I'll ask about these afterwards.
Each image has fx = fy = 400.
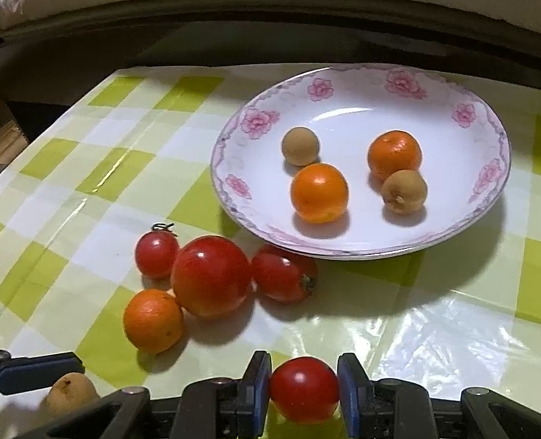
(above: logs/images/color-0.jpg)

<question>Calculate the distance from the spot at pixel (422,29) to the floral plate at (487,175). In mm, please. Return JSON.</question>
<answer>{"result_mm": 142}</answer>
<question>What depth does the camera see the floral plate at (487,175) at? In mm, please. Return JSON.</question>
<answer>{"result_mm": 200}</answer>
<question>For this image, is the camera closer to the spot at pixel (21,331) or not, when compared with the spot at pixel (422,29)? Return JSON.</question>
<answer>{"result": true}</answer>
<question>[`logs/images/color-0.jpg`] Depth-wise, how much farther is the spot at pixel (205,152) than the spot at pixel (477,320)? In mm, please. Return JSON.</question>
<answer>{"result_mm": 134}</answer>
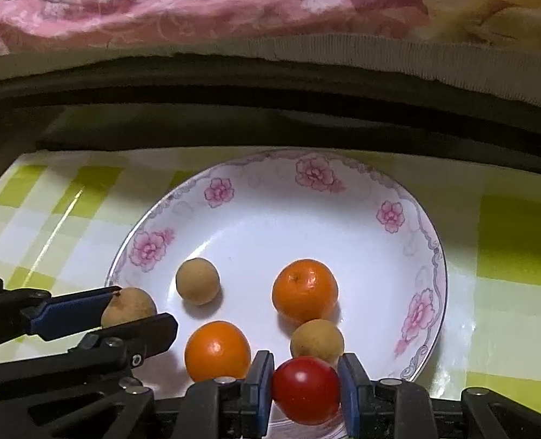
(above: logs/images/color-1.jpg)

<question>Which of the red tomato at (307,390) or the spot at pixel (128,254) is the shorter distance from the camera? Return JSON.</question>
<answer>{"result": "red tomato at (307,390)"}</answer>
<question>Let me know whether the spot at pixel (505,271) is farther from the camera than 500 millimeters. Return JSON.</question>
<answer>{"result": false}</answer>
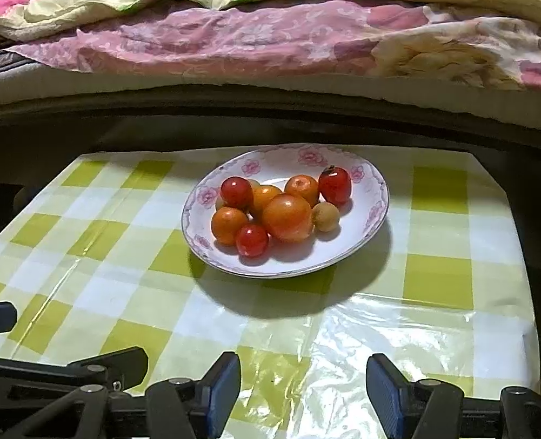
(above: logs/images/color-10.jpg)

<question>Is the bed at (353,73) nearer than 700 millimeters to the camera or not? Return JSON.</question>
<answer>{"result": true}</answer>
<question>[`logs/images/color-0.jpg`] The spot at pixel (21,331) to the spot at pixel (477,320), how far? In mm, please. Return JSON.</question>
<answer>{"result_mm": 280}</answer>
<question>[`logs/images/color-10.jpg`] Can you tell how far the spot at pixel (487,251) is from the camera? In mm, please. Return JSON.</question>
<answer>{"result_mm": 304}</answer>
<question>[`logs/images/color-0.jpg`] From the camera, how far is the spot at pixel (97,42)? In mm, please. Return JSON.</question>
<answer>{"result_mm": 480}</answer>
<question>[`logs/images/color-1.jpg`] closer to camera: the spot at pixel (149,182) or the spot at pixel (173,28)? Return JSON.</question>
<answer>{"result": "spot at pixel (173,28)"}</answer>
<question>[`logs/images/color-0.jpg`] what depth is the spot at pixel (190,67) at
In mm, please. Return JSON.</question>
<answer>{"result_mm": 410}</answer>
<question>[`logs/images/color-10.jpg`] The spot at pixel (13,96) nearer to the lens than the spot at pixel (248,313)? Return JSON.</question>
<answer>{"result": false}</answer>
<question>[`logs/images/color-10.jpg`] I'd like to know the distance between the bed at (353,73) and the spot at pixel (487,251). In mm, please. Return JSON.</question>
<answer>{"result_mm": 202}</answer>
